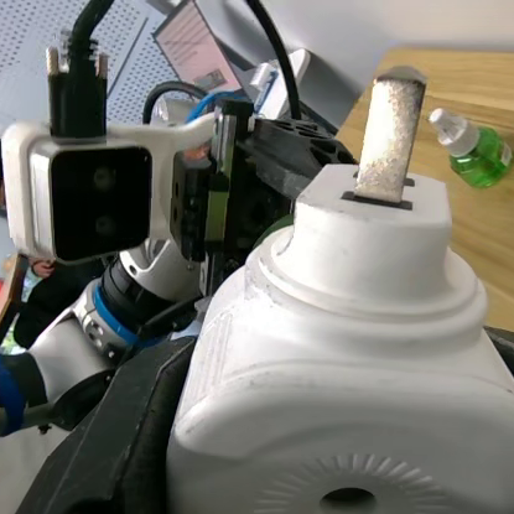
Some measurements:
[request] The length of the white cap is what? Tell me briefly.
[reply] close to 4.4 centimetres
